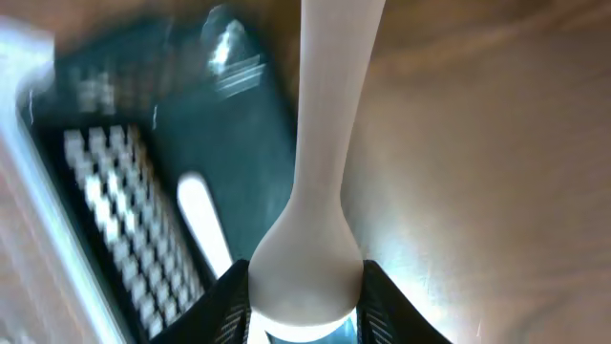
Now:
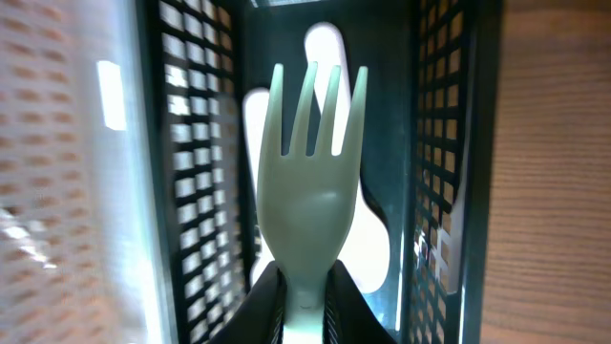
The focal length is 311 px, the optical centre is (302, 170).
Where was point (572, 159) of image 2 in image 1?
[442, 159]
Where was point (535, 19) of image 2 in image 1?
[374, 66]
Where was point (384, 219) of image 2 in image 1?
hidden
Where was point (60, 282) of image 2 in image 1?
out of view
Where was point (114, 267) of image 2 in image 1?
out of view
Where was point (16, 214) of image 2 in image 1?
out of view
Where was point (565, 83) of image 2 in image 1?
[414, 105]
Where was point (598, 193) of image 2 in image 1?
[471, 179]
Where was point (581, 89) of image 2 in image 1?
[427, 106]
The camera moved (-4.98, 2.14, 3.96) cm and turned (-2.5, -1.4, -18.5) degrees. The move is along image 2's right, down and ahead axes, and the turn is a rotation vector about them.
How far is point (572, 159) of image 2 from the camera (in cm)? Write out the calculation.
Match in image 1: (442, 159)
Lens distortion: small
Without the rotation = (442, 159) rotated by (2.5, 1.4, 18.5) degrees = (449, 192)
Parallax in x = 449 - 572 = -123 px
Pixels from centre = 449 - 302 = 147 px
Depth = (focal length * move right - pixels from centre * move ahead) / parallax = (311 * (-4.98) - 147 * 3.96) / (-123) = (-1548.78 - 582.12) / (-123) = -2130.9 / (-123) = 17.3 cm
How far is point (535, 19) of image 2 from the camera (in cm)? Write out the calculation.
Match in image 1: (374, 66)
Lens distortion: small
Without the rotation = (374, 66) rotated by (2.5, 1.4, 18.5) degrees = (415, 80)
Parallax in x = 415 - 535 = -120 px
Pixels from centre = 415 - 302 = 113 px
Depth = (focal length * move right - pixels from centre * move ahead) / parallax = (311 * (-4.98) - 113 * 3.96) / (-120) = (-1548.78 - 447.48) / (-120) = -1996.26 / (-120) = 16.6 cm
